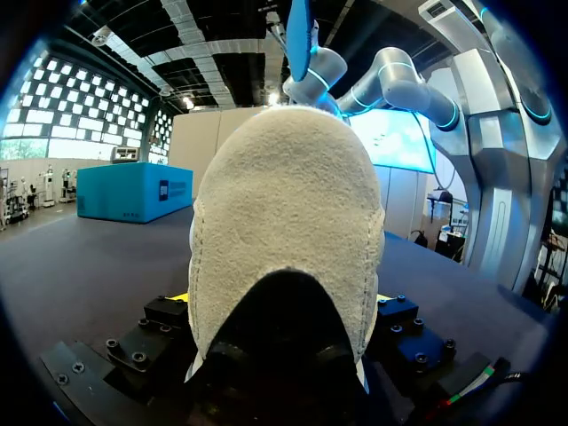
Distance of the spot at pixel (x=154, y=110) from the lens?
Approximately 4642 millimetres.
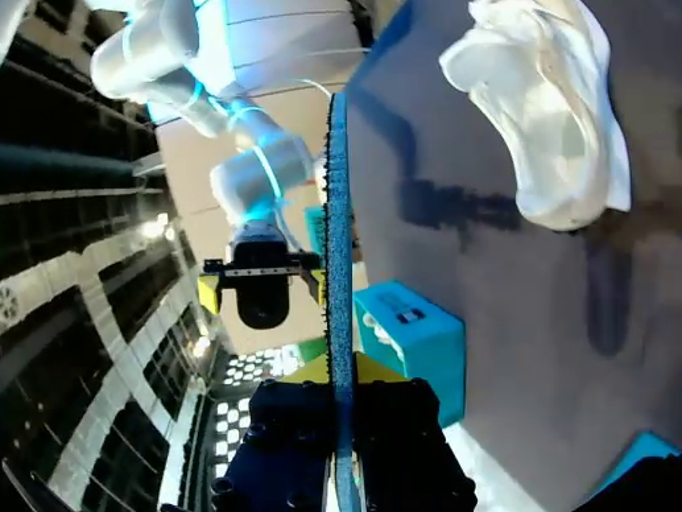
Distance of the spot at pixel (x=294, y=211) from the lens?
Approximately 2304 millimetres.
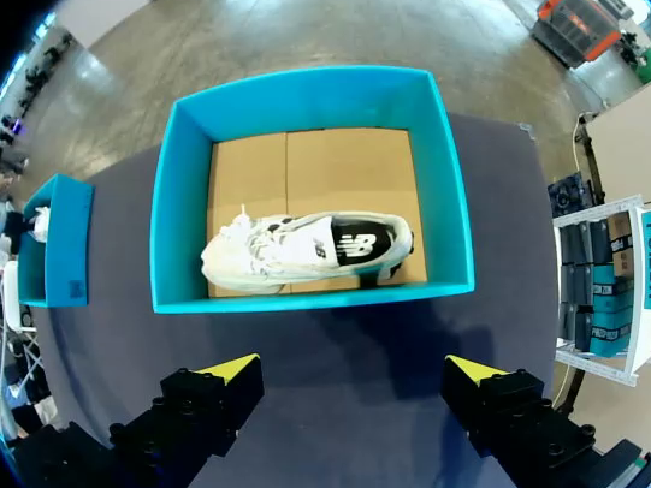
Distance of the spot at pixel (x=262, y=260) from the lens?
Approximately 295 millimetres.
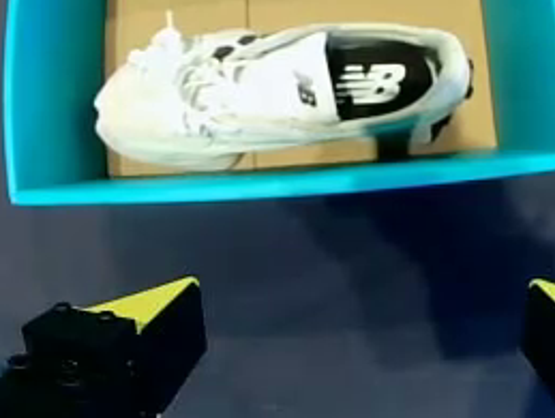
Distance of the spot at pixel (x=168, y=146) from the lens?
Approximately 325 millimetres.
